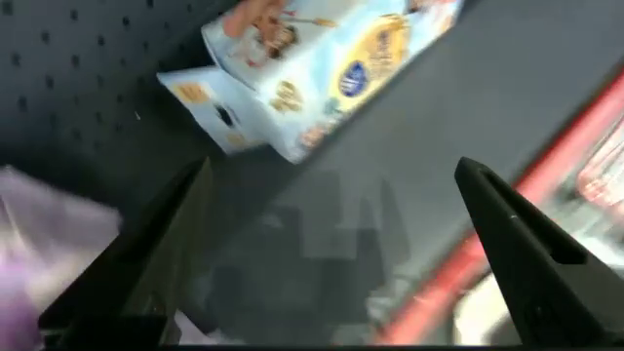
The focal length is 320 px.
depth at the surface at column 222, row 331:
25.1 cm
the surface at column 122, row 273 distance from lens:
7.4 cm
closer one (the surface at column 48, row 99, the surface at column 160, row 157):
the surface at column 48, row 99
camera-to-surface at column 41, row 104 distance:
25.6 cm
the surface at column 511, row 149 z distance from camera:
25.1 cm
